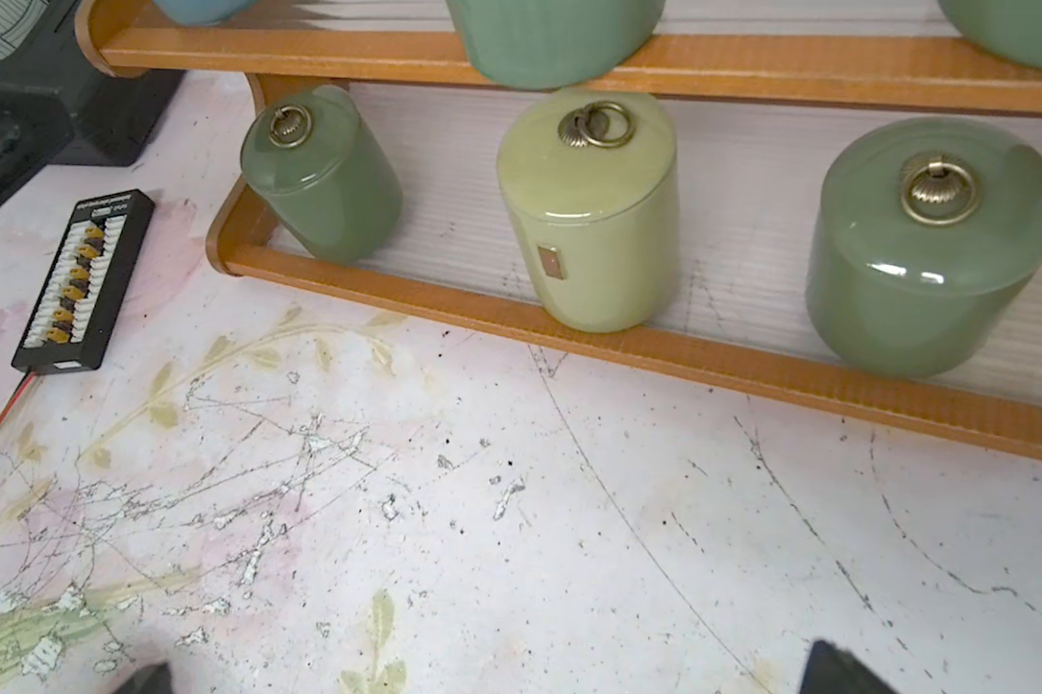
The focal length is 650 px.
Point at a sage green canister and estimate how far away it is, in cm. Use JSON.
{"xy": [313, 161], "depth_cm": 34.9}
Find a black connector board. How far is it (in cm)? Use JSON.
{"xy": [95, 257], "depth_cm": 50.2}
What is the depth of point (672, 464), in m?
0.318
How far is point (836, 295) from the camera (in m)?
0.266
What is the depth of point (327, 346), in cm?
41.6
